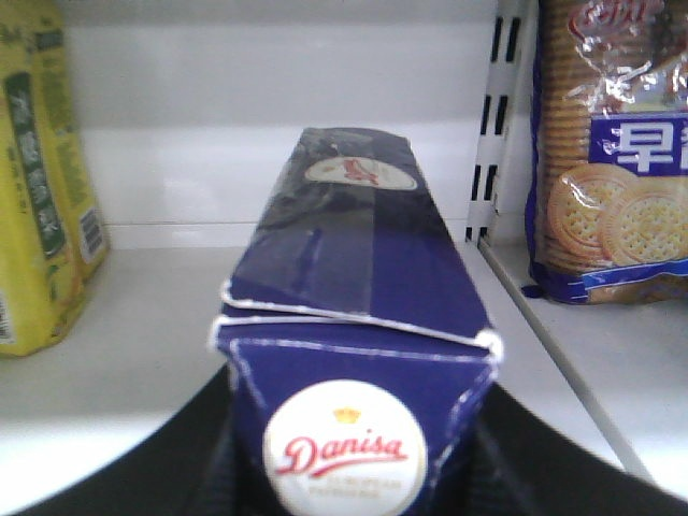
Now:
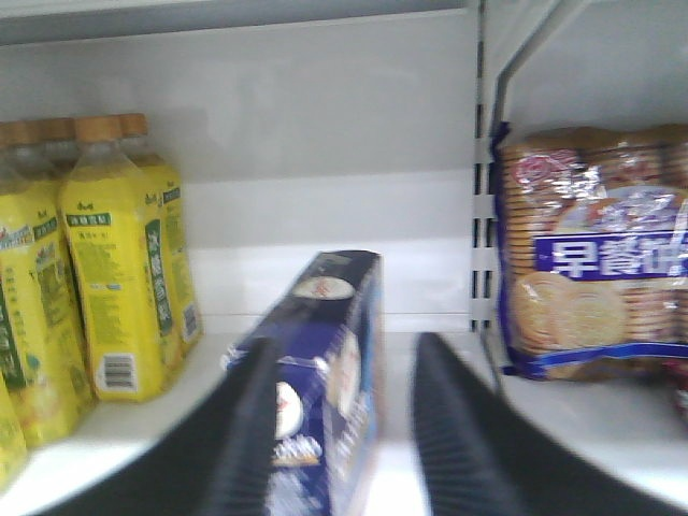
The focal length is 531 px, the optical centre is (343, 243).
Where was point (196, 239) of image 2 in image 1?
[91, 115]
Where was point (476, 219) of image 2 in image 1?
[488, 97]
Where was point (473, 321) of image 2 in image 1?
[468, 229]
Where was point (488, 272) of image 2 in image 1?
[493, 167]
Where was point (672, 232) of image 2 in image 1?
out of view
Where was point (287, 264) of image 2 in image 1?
[229, 155]
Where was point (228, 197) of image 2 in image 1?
[138, 51]
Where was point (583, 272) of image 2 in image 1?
[653, 164]
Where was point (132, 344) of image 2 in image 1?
[1, 273]
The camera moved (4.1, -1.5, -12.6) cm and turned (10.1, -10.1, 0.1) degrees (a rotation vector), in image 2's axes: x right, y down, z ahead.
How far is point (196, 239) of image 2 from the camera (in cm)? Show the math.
In image 1: (91, 115)
Lens distortion: small
Without the rotation = (91, 115) rotated by (-10.1, 10.1, -0.1) degrees = (203, 216)
Disparity in y = 216 - 239 = -23 px
Pixels from centre = 216 - 243 = -27 px
Depth = (focal length * move down - pixels from centre * move ahead) / disparity = (531 * (-1.5) - (-27) * (-12.6)) / (-23) = (-796.5 - 340.2) / (-23) = -1136.7 / (-23) = 49.4 cm
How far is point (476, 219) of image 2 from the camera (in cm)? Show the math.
In image 1: (488, 97)
Lens distortion: small
Without the rotation = (488, 97) rotated by (-10.1, 10.1, -0.1) degrees = (588, 188)
Disparity in x = 588 - 476 = 112 px
Pixels from centre = 588 - 343 = 245 px
Depth = (focal length * move right - pixels from centre * move ahead) / disparity = (531 * 4.1 - 245 * (-12.6)) / 112 = (2177.1 - (-3087)) / 112 = 5264.1 / 112 = 47.0 cm
